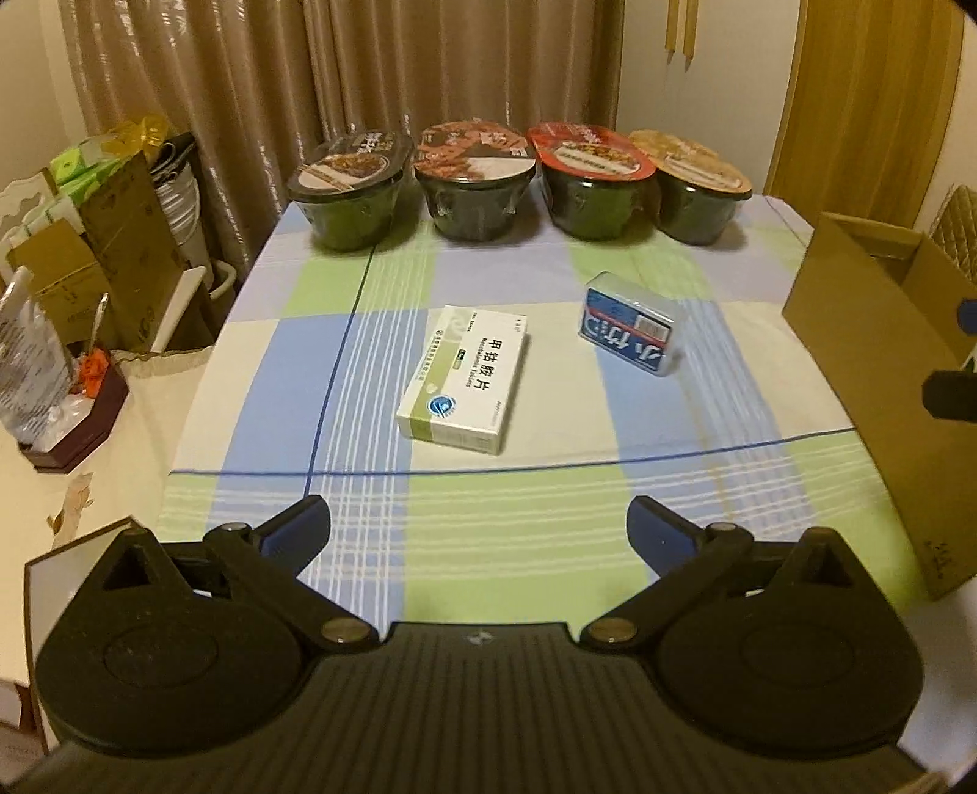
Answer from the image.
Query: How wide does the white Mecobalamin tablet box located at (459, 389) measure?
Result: approximately 7cm
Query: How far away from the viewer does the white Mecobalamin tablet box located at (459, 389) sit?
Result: approximately 31cm
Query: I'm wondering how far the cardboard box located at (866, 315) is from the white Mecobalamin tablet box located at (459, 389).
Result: approximately 35cm
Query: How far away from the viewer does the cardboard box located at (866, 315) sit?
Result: approximately 28cm
